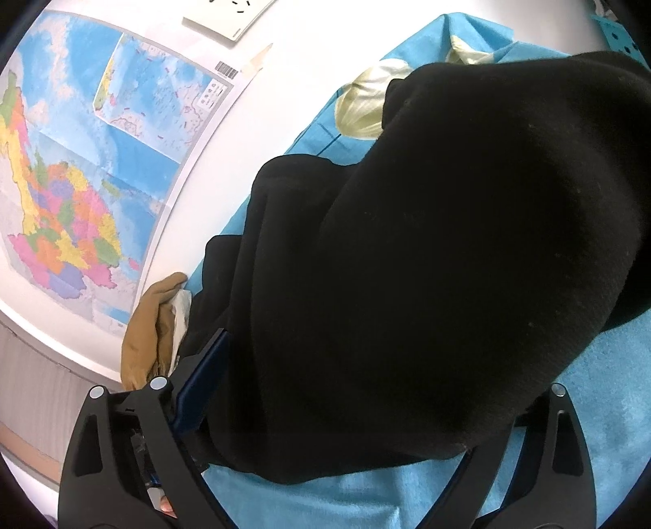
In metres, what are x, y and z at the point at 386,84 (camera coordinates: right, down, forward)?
(0.068, -0.199, 0.227)

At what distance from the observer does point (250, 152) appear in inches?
11.70

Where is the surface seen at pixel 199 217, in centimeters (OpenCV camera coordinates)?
(-20.3, -7.0, 36.0)

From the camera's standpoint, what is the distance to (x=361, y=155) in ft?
0.918

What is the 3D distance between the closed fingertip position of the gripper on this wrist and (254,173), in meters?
0.266

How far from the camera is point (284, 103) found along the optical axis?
10.02 inches

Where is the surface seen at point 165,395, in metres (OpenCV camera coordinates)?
(-0.054, 0.046, 0.063)

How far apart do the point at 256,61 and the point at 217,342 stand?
285 millimetres

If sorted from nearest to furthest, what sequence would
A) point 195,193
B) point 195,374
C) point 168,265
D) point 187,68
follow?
1. point 195,374
2. point 187,68
3. point 195,193
4. point 168,265

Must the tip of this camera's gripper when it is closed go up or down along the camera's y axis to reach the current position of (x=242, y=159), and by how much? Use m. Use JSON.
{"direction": "up", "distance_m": 0.172}

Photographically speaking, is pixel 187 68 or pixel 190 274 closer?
pixel 187 68

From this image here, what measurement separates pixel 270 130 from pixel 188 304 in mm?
346

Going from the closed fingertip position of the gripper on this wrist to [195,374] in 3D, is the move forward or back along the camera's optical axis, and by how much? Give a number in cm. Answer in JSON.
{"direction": "back", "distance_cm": 5.0}

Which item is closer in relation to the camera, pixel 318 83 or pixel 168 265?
pixel 318 83

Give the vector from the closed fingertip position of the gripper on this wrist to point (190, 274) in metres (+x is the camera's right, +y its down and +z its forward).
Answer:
(-0.277, -0.009, 0.327)

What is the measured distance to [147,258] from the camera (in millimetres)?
408

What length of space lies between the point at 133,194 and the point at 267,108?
0.833ft

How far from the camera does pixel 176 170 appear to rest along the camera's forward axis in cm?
29.3

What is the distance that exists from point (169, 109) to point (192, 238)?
0.739 feet

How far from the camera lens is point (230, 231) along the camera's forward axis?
37.5cm

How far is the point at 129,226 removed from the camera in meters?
0.345

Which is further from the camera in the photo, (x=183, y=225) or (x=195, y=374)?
(x=183, y=225)

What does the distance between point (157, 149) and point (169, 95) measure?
0.264 ft

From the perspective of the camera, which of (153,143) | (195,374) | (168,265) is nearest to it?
(195,374)

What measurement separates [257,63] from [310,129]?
0.354ft

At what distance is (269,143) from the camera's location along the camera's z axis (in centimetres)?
29.1

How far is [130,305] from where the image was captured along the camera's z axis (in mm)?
519
